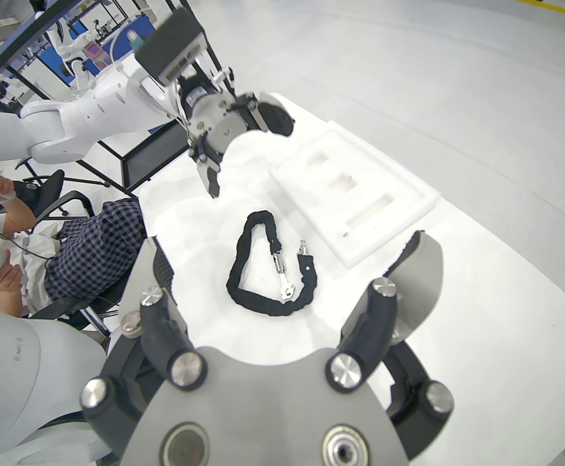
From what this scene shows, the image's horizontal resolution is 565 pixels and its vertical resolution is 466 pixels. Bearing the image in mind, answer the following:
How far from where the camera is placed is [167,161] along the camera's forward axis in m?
1.122

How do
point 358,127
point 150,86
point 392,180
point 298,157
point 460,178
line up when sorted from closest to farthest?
point 150,86 → point 392,180 → point 298,157 → point 460,178 → point 358,127

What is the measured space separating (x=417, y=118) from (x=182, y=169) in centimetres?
134.7

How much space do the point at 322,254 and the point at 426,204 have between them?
0.680 ft

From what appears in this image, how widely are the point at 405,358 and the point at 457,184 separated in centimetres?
124.8

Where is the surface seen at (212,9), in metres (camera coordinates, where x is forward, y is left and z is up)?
(3.616, 1.132, 3.951)

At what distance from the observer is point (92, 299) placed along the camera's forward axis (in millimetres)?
702

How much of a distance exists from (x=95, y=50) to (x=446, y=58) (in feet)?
6.708

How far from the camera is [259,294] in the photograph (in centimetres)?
42.8

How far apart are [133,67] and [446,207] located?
0.578 metres

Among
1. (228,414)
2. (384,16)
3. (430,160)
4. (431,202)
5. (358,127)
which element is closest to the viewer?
(228,414)

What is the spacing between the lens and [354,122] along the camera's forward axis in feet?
4.450

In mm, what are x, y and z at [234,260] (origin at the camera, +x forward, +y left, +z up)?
(483, 93, -84)

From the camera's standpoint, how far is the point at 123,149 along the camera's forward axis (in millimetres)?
2215

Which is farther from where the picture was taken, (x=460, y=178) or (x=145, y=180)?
(x=145, y=180)

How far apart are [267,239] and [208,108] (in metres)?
0.275

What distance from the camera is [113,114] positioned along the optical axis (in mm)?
353

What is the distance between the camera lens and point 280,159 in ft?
1.714

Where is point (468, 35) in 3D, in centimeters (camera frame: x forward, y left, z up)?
(134.3, -144.4, 139.1)

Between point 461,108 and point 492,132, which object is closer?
point 492,132

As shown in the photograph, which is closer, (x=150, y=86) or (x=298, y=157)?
(x=150, y=86)

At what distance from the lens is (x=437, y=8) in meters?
1.594

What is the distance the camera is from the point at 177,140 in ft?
3.903
